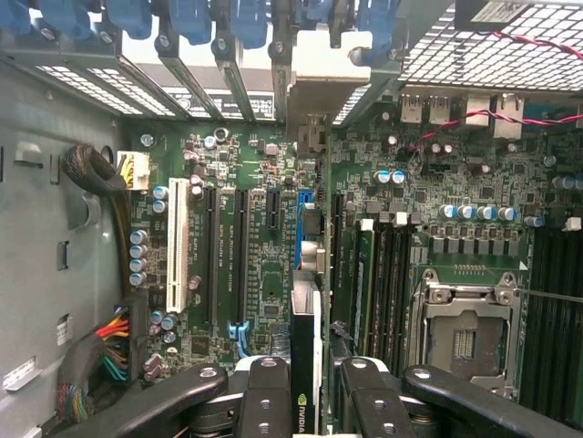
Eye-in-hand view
I wonder if point <468, 15> is further away from the camera than the open CPU socket at <464, 333>.
no
how far the open CPU socket at <464, 333> from the green motherboard at <264, 274>
(Unit: centimetres)
14.4
How much distance separates the camera from the green motherboard at <264, 274> (centimetres)?
24.3
What distance is point <539, 14> from the camera at (centimetres)?
12.4
Not the pixel distance, the real one: how far is point <565, 392> from point <365, 22> (centimetres)?
28.4
Looking at this photo, is point <365, 22> or point <461, 161> farther from where the picture was taken?
point <461, 161>
what depth is point <547, 217> at
(Unit: centimetres)
24.2
